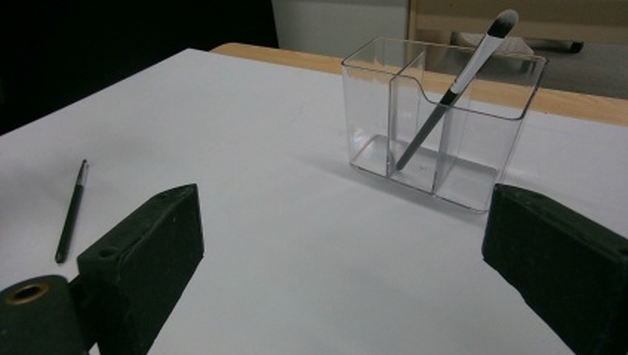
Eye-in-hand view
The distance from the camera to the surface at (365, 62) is 10.4 inches.
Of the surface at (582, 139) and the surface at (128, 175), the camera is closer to the surface at (582, 139).
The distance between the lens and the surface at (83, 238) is 11.1 inches.
